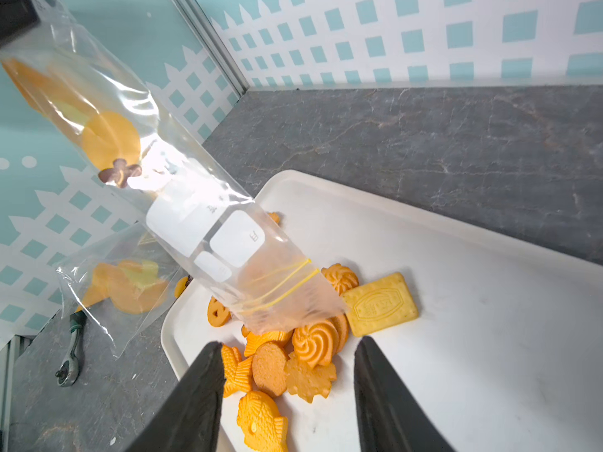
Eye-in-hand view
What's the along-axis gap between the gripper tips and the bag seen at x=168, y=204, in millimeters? Around 63 millimeters forward.
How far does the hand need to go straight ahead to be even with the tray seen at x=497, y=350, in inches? Approx. 2.8 inches.
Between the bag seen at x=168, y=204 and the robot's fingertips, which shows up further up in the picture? In the picture, the bag seen at x=168, y=204 appears further up.
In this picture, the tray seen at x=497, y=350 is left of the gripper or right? Looks like right.
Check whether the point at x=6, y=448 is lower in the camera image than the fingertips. Yes.
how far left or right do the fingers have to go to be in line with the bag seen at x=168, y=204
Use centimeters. From here, 5.9 centimeters to the left.
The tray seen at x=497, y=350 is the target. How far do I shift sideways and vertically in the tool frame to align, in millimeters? Go 149 millimeters to the right and 86 millimeters down.
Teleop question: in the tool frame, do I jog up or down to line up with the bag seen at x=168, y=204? For pointing at the bag seen at x=168, y=204, the required vertical shift in the tool frame is up.
